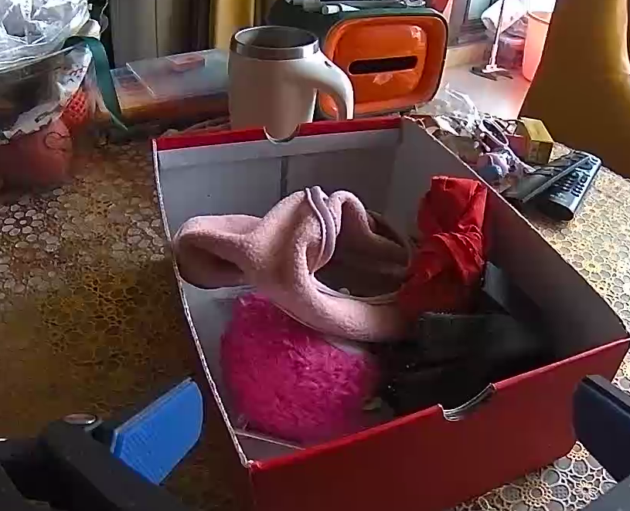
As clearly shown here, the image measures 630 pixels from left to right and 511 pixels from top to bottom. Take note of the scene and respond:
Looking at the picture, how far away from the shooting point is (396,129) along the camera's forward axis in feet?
1.54

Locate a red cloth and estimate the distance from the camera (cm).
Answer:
[456,230], 34.5 cm

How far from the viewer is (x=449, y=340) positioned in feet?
0.97

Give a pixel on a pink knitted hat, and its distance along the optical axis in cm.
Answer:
(301, 254), 28.9 cm

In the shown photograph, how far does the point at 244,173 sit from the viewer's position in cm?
44.5

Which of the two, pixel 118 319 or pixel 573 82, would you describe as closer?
pixel 118 319

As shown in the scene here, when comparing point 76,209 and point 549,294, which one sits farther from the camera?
point 76,209

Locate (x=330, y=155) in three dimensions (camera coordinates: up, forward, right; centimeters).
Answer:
(8.1, 46.4, 1.2)

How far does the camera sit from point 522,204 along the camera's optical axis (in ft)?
1.76

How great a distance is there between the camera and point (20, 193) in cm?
53.7

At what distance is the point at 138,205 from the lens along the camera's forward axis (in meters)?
0.54

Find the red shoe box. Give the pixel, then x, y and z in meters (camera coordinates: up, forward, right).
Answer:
(417, 462), at (-0.096, 0.252, 0.045)

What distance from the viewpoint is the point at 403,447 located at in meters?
0.24

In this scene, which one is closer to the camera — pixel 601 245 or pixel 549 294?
pixel 549 294

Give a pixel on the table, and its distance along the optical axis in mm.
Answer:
(8, 316), 405 mm

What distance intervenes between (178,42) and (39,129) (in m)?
1.43

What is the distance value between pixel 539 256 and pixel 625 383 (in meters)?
0.14

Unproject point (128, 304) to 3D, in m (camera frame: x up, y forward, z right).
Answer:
(-0.037, 0.426, -0.143)

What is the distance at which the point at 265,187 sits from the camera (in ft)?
1.51

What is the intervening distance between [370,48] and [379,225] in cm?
30.6

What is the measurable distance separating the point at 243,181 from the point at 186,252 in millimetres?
154
